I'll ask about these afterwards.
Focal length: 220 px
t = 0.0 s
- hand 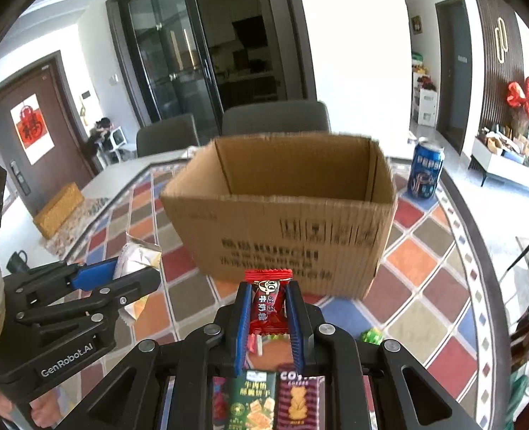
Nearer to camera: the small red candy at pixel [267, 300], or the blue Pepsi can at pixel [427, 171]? The small red candy is nearer the lens.
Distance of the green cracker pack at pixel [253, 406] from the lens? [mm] Close to 148 millimetres.
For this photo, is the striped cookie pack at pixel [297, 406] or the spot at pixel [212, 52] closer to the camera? I'd say the striped cookie pack at pixel [297, 406].
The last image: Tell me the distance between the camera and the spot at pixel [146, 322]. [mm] Close to 259 millimetres.
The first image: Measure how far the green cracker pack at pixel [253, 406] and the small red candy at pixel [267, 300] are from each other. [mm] Just about 145 millimetres.
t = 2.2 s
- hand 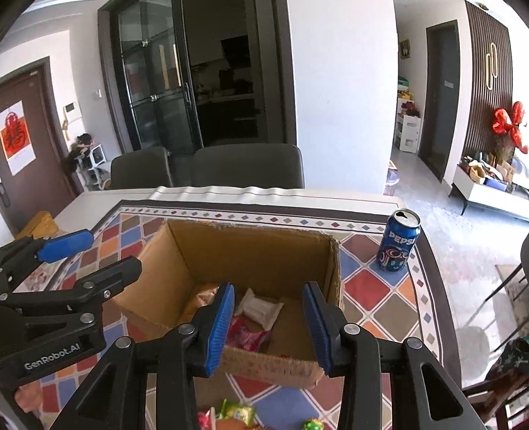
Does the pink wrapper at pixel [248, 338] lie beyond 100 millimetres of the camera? yes
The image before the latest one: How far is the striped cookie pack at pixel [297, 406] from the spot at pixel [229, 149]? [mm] Somewhere around 336 millimetres.
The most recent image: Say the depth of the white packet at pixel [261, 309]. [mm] I'd estimate 287 millimetres.
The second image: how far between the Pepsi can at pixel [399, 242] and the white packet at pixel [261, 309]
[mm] 240 millimetres
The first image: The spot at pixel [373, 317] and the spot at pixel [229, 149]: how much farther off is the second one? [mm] It's 99 millimetres deeper.
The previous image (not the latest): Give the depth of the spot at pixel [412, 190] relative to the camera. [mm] I'd say 348 millimetres.
